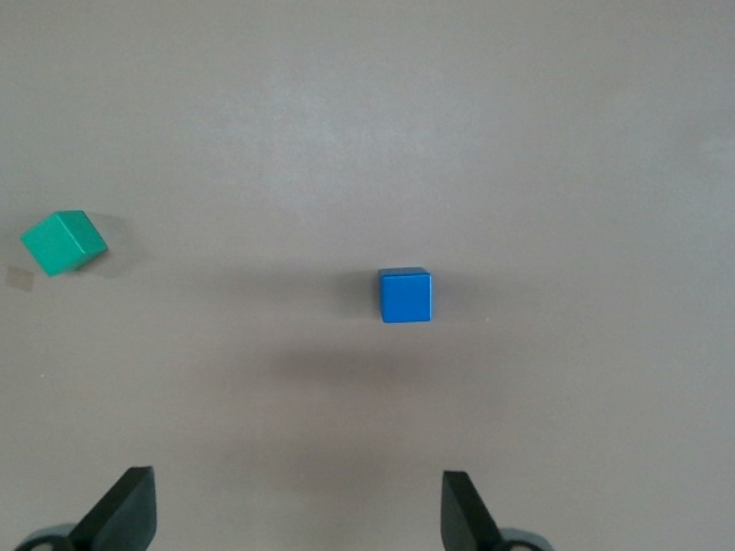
Lining my fingers up with the blue cube at pixel <406, 295> takes a sideways move of 8.6 cm right.
Lining up the fingers on the green cube at pixel <63, 242> means moving them 25.8 cm left and 8.3 cm up.
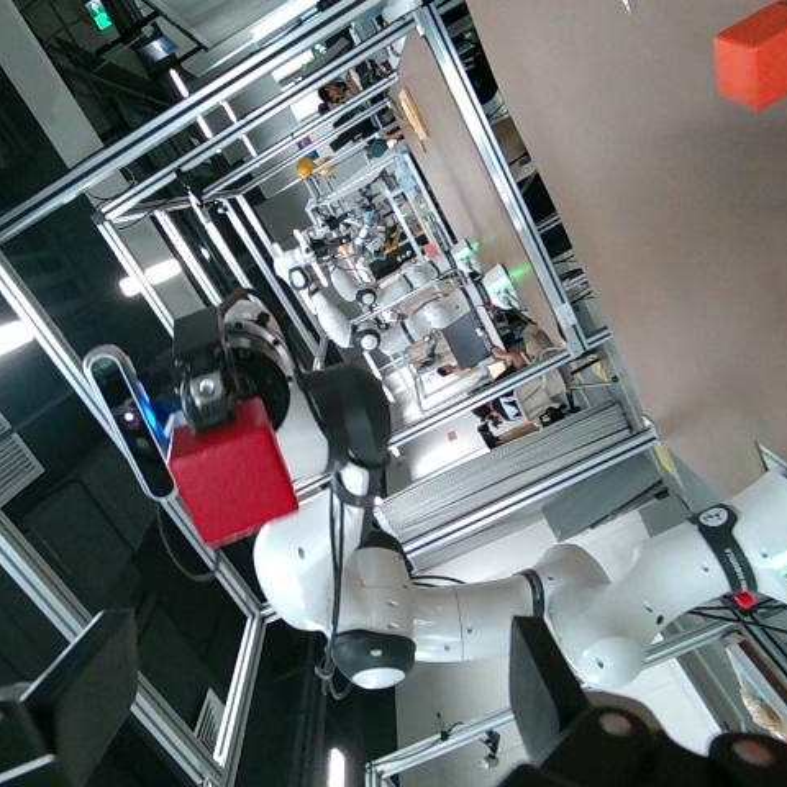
Lining my fingers up with the red block at pixel <233, 476> takes a sideways move of 7.3 cm left.
